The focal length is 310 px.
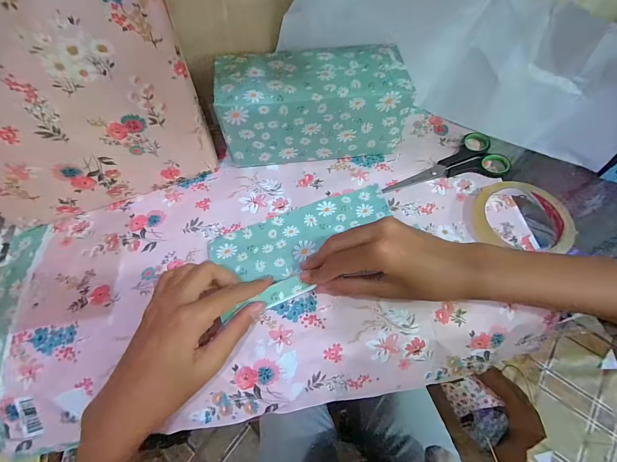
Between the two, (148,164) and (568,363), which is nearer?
(148,164)

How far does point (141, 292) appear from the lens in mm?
278

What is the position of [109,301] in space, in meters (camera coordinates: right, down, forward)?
(-0.178, 0.063, 0.274)

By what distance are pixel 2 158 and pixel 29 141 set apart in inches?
1.06

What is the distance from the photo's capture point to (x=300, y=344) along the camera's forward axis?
0.854 feet

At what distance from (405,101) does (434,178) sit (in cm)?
9.4

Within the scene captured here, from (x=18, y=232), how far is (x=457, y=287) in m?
0.425

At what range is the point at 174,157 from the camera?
311 mm

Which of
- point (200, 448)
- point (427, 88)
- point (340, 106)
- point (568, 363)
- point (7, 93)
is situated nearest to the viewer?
point (7, 93)

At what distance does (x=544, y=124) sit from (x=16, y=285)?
0.575 metres

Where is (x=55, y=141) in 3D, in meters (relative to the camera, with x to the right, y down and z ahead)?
(-0.207, -0.074, 0.250)

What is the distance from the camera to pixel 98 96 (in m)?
0.235

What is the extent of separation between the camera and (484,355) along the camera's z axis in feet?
0.900

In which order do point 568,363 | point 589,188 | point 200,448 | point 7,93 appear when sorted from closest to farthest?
point 7,93
point 589,188
point 200,448
point 568,363

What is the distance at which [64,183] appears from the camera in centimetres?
28.4

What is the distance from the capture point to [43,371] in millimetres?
251

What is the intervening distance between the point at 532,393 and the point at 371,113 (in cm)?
125.0

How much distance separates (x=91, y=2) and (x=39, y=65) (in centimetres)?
5.6

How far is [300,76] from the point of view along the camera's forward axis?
292 mm

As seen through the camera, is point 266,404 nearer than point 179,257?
Yes

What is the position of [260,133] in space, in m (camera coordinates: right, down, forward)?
(-0.048, -0.098, 0.308)

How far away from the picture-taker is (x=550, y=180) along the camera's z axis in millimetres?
487

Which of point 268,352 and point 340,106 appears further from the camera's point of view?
point 340,106
